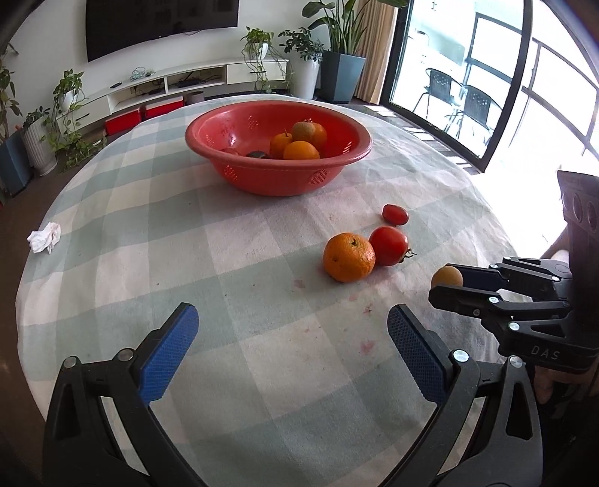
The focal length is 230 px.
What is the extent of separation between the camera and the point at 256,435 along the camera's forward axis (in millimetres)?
94

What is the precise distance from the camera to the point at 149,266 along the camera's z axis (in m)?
0.159

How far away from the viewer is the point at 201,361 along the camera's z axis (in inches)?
4.74

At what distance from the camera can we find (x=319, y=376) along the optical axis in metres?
0.122

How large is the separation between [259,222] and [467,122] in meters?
2.511

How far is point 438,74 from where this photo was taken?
62.76 inches

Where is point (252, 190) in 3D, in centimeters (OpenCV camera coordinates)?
(-3.7, -4.6, 20.7)

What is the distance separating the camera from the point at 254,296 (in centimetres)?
15.6

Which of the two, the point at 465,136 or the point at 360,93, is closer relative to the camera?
the point at 465,136

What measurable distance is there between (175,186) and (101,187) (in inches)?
4.66

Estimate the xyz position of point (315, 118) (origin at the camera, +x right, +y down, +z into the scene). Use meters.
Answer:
(0.031, -0.163, 0.281)

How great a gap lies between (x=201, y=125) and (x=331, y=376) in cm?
26.1

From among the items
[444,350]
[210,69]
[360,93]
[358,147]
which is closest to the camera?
[444,350]

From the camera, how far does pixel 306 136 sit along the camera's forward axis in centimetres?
23.7

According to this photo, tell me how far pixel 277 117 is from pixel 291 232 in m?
0.188

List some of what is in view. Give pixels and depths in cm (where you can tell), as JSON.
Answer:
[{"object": "crumpled white tissue", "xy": [43, 237]}, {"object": "loose fruit", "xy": [349, 256], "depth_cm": 15.2}]

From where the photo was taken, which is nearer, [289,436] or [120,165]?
[289,436]

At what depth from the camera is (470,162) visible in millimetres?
1559
